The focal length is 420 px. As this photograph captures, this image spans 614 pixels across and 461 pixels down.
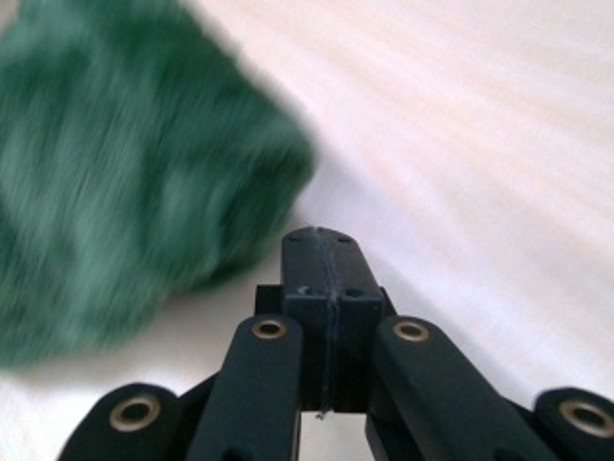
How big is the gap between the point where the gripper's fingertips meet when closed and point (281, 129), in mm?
38

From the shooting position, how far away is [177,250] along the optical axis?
0.114 metres

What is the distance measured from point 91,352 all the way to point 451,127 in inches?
6.46

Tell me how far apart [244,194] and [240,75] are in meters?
0.037

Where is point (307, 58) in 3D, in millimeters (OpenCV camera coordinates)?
(0, -83, 201)

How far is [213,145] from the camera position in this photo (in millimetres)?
114

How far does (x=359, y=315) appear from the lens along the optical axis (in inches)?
3.04

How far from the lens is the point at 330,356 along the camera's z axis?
79 mm

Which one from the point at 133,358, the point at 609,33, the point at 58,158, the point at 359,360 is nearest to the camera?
the point at 359,360

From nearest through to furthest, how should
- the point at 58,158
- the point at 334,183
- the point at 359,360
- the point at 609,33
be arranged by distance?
the point at 359,360 → the point at 58,158 → the point at 334,183 → the point at 609,33

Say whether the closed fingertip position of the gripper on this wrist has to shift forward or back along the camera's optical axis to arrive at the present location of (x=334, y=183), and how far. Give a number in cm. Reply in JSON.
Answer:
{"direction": "forward", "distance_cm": 5.5}

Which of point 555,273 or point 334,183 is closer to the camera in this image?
point 555,273

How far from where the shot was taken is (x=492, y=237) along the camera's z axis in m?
0.153

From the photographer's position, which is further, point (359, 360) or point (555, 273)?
point (555, 273)

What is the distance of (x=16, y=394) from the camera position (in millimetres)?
137

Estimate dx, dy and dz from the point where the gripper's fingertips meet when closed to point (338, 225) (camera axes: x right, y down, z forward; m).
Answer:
(0.012, -0.008, 0.046)

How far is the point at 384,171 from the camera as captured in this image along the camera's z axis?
168 mm

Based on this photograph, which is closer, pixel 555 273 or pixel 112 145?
pixel 112 145

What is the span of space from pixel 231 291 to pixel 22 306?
0.066m

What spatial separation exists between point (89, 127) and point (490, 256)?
0.134 m

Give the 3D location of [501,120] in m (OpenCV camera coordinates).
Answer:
(0.079, -0.045, 0.176)

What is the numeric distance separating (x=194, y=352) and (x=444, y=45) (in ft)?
0.568

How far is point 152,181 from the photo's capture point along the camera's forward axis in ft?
0.360

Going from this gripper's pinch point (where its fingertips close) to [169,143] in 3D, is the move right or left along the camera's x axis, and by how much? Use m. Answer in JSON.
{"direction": "left", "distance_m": 0.037}

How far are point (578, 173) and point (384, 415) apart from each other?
13.6 cm

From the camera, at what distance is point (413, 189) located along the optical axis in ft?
0.538

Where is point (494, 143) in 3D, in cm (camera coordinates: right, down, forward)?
(7.4, -3.5, 17.1)
